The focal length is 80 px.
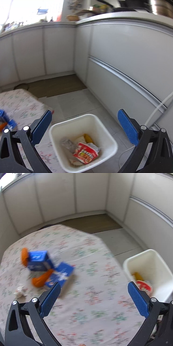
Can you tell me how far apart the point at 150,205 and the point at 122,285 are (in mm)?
593

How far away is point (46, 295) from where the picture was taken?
76 mm

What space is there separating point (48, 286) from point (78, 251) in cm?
16.0

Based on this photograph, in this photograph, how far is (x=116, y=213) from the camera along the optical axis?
791mm

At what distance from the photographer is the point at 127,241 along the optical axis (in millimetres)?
707

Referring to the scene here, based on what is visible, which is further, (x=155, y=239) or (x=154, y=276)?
(x=155, y=239)

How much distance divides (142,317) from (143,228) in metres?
0.64

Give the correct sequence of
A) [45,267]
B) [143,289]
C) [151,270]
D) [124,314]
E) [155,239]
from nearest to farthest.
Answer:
1. [124,314]
2. [45,267]
3. [143,289]
4. [151,270]
5. [155,239]

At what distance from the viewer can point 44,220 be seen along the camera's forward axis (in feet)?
2.63

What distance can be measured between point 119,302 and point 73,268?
0.17m

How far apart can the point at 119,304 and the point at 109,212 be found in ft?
3.48

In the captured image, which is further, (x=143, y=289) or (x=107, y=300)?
(x=143, y=289)

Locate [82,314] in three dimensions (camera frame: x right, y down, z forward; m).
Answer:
(-0.013, 0.143, 0.184)

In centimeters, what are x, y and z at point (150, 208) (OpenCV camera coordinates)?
(44.3, -37.3, 37.7)

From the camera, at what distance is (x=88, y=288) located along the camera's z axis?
0.23 meters

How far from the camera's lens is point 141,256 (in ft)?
0.95

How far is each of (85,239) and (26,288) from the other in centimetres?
30.7

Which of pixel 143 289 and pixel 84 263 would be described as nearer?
pixel 84 263

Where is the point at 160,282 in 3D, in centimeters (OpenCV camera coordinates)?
(37.5, 12.1, 28.5)

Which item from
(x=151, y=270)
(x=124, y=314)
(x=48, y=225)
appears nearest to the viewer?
(x=124, y=314)

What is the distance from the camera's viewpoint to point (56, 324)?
0.535 ft

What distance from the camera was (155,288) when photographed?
1.054 feet

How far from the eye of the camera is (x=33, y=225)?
2.567ft
